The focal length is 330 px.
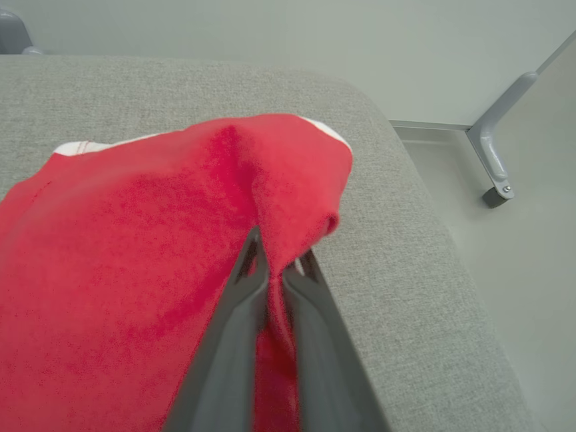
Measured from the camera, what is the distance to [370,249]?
0.707 feet

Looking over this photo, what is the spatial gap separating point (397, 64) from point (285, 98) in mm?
396

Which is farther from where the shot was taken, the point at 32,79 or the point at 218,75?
the point at 218,75

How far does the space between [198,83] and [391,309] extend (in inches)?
8.25

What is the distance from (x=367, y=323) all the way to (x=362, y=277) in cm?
2.7

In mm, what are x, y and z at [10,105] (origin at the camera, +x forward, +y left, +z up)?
(190, 176, 70)

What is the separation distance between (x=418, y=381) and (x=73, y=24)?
54.4 centimetres

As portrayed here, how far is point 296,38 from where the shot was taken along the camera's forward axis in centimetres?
50.0

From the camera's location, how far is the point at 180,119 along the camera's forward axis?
0.22 metres

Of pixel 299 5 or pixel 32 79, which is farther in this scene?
pixel 299 5

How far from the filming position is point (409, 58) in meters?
0.56

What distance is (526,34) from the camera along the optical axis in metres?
0.53

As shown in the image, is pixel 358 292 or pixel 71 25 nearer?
pixel 358 292

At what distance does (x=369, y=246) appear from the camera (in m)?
0.22

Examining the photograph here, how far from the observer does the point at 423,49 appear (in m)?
0.55

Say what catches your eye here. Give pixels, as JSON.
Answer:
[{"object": "metal frame leg", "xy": [493, 162]}, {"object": "red garment", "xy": [116, 261]}]

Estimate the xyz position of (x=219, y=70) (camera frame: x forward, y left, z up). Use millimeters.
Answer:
(258, 55, 118)

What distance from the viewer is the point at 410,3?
18.72 inches
